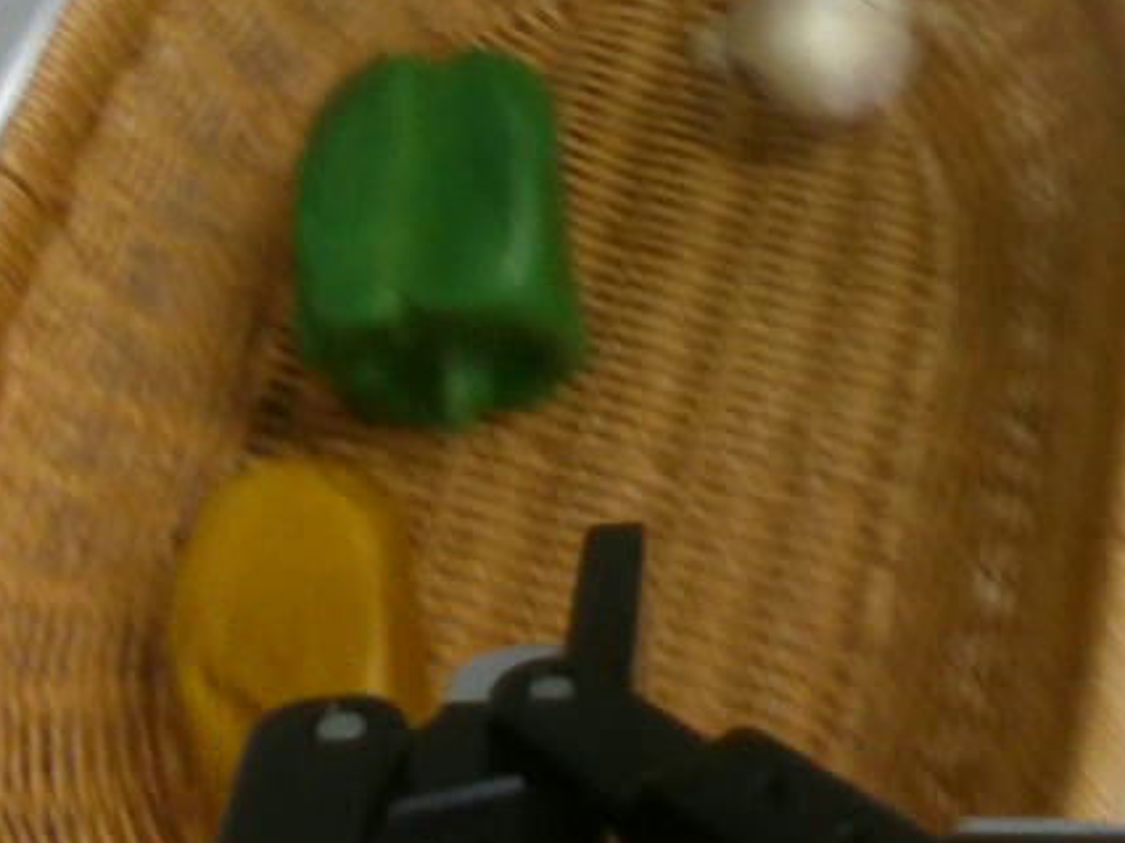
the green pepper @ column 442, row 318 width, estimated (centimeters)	5.8
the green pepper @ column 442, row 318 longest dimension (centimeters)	8.5
